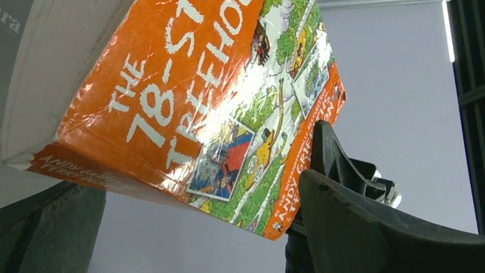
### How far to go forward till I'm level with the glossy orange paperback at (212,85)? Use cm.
0.6 cm

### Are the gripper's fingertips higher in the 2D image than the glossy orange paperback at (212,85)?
No

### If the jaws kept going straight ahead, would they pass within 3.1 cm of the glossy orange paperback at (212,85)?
No

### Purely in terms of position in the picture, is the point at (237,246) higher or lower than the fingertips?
Lower

